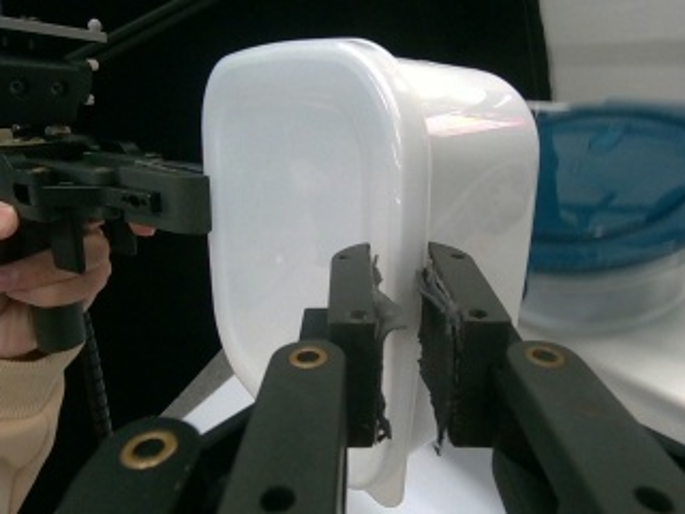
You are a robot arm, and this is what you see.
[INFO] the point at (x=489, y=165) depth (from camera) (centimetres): 13.9
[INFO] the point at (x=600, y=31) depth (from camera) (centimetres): 161.4
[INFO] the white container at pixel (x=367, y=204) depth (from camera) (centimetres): 11.2
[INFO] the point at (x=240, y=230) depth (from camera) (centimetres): 18.3
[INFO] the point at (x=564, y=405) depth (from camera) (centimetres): 5.6
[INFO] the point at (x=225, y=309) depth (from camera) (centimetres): 19.9
